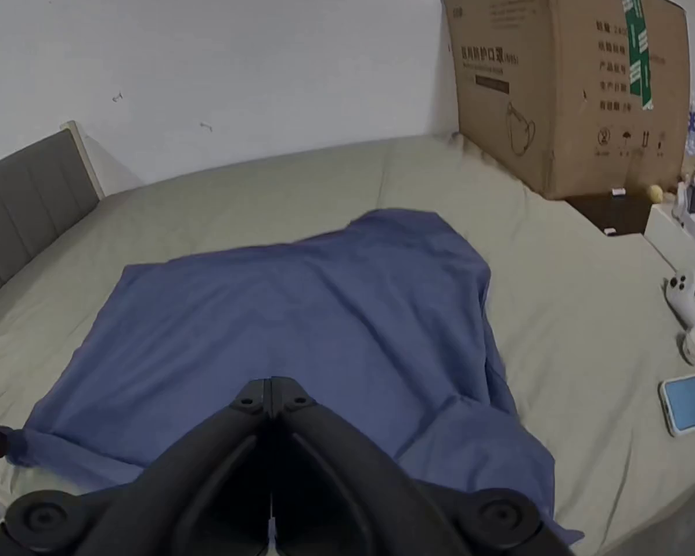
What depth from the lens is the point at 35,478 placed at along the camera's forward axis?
224 millimetres

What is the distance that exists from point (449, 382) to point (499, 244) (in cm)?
30.0

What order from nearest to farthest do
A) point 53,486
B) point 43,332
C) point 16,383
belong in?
point 53,486, point 16,383, point 43,332

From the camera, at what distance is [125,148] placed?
1.049 m

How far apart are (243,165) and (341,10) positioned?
2.148ft

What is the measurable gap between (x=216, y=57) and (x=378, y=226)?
882 mm

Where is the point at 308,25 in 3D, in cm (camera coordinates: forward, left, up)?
(87.4, 8.5, 82.9)

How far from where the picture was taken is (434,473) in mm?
253

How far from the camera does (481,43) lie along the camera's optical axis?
2.414 ft

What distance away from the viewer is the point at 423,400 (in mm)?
327

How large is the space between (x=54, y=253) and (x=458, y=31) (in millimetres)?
1478

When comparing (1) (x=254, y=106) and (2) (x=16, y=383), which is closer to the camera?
(2) (x=16, y=383)

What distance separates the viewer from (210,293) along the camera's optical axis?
1.645 feet

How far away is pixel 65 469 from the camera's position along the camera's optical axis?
23.2 centimetres

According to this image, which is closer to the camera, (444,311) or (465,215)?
(444,311)

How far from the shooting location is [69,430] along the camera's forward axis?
11.22 inches

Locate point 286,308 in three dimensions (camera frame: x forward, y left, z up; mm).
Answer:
(463, 86, -44)

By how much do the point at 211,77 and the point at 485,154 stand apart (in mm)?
946

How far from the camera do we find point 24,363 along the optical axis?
371 millimetres

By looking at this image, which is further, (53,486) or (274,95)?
(274,95)

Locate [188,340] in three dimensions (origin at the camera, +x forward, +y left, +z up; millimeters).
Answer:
(418, 216, -93)

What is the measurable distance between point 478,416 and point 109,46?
4.878 feet

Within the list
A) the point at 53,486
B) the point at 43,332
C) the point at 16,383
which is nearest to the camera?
the point at 53,486
